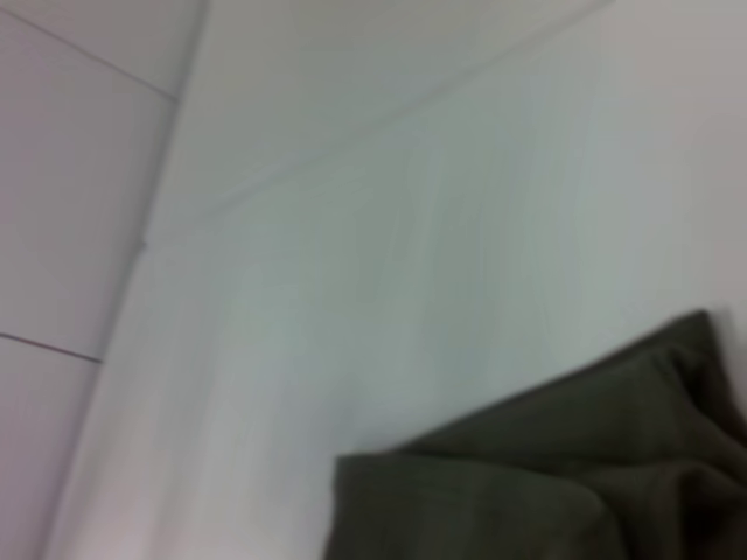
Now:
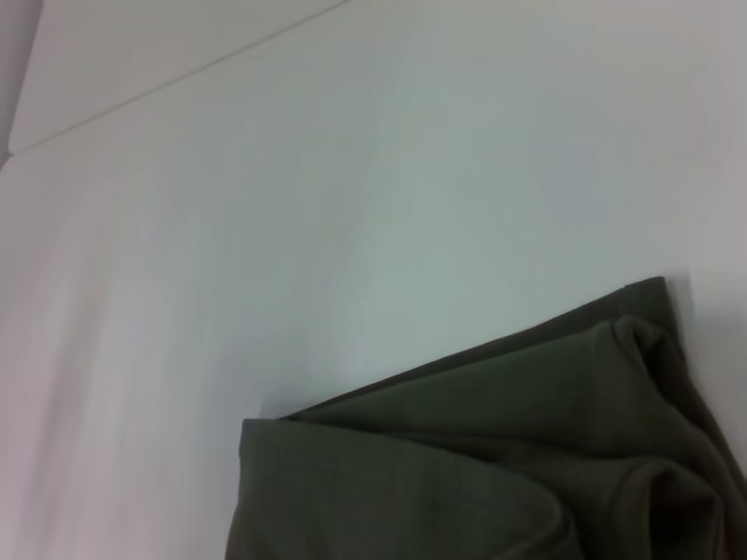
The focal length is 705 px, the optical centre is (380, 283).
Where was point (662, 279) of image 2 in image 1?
[703, 310]
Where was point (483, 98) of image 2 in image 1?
[546, 161]
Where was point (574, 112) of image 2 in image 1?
[624, 168]
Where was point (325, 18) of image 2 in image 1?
[411, 101]
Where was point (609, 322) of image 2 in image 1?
[651, 350]
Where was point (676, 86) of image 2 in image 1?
[713, 140]
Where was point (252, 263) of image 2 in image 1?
[346, 315]
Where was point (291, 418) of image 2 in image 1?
[377, 451]
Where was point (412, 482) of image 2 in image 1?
[482, 503]
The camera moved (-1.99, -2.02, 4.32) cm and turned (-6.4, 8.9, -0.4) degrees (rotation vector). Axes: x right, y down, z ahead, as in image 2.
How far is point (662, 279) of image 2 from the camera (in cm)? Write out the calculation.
Same point in image 1: (703, 310)
Lens distortion: small
Corrected for the turn = (703, 310) rotated by (6.4, -8.9, 0.4) degrees = (579, 233)
Shift in x = 579 - 662 = -83 px
Pixels from centre = 579 - 380 = 199 px
Depth = (focal length · move right - pixels from centre · move ahead) / shift = (705 · (-1.99) - 199 · 4.32) / (-83) = (-1402.95 - 859.68) / (-83) = -2262.63 / (-83) = 27.3 cm
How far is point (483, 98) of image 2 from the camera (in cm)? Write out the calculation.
Same point in image 1: (546, 161)
Lens distortion: small
Corrected for the turn = (546, 161) rotated by (6.4, -8.9, 0.4) degrees = (437, 83)
Shift in x = 437 - 483 = -46 px
Pixels from centre = 437 - 380 = 57 px
Depth = (focal length · move right - pixels from centre · move ahead) / shift = (705 · (-1.99) - 57 · 4.32) / (-46) = (-1402.95 - 246.24) / (-46) = -1649.19 / (-46) = 35.9 cm
